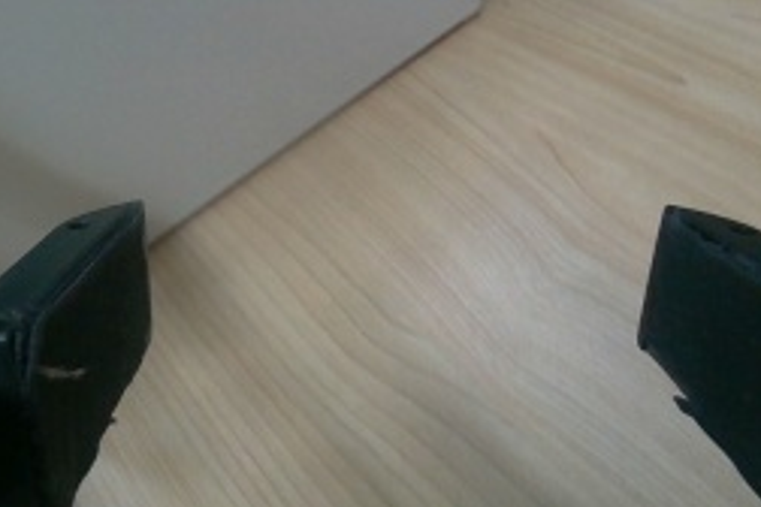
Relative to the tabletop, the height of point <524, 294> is 0.00 meters.
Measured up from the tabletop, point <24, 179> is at 0.06 meters.
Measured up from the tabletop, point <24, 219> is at 0.05 meters.
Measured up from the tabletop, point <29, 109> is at 0.08 meters.
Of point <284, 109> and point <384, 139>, point <384, 139> is lower.
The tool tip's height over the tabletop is 0.11 meters.
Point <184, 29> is 0.08 meters above the tabletop.
